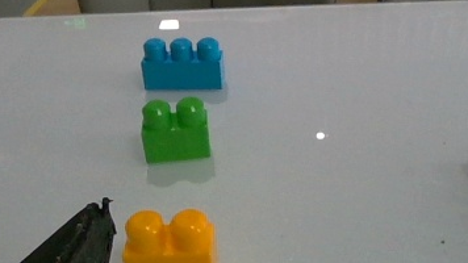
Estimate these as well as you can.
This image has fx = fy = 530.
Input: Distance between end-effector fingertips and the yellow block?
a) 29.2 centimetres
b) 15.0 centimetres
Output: a
